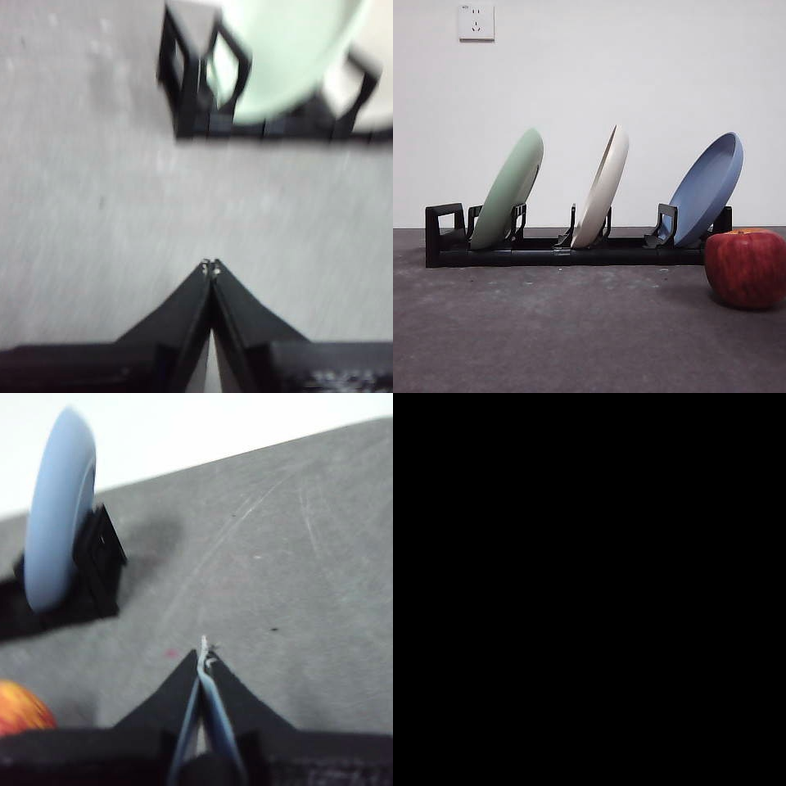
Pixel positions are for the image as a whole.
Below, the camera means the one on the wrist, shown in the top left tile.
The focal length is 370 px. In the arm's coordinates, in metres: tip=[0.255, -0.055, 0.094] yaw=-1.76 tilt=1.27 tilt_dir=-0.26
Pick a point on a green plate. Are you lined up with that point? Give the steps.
Green plate: at (286, 57)
Going straight down, the gripper lands at: (172, 380)
Offset right in the image ≈ 0.071 m
Offset up in the image ≈ 0.265 m
Image right, in the arm's axes = (cos(yaw), sin(yaw)) = (cos(-1.76), sin(-1.76)) = (-0.188, -0.982)
Image up, in the arm's axes = (-sin(yaw), cos(yaw)) = (0.982, -0.188)
Move = offset right × image right + offset up × image up = 0.071 × (-0.188, -0.982) + 0.265 × (0.982, -0.188) = (0.247, -0.120) m
Target = tip + move = (0.255, -0.055) + (0.247, -0.120) = (0.502, -0.175) m
Distance to move = √(0.247² + (-0.120)²) = 0.275 m
Lined up (within 0.02 m)? 0.275 ≥ 0.02, so no
